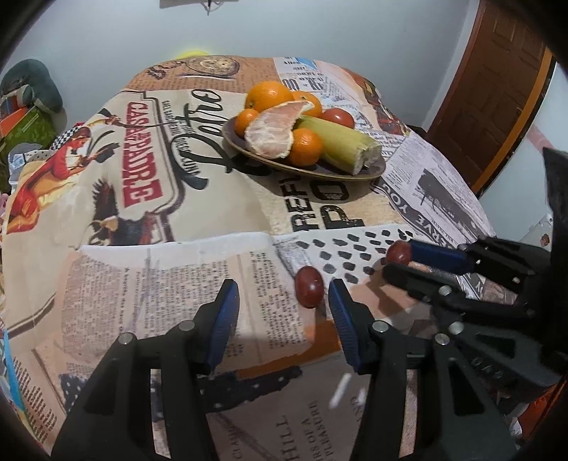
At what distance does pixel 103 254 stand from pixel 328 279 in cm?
17.8

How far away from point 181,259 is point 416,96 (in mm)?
2144

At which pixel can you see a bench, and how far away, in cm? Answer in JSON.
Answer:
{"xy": [199, 199], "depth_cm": 17.3}

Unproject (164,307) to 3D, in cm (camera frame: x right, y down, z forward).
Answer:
(-7.8, 5.2, 11.9)

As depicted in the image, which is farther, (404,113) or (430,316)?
(404,113)

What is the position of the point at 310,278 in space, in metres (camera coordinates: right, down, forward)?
(0.017, 0.033, 0.142)

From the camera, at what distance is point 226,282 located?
0.11 m

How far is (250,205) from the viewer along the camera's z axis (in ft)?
0.59

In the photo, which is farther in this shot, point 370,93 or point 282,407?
point 370,93

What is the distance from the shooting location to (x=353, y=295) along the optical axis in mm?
152

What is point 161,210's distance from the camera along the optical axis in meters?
0.16

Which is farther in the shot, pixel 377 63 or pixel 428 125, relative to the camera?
pixel 428 125

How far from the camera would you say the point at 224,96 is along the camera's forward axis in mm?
328

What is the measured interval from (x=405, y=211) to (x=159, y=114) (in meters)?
0.37

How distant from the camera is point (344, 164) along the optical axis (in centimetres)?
19.3

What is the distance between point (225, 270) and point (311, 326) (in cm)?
6.9

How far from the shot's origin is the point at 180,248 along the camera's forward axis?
0.487 ft

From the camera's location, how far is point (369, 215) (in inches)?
7.95
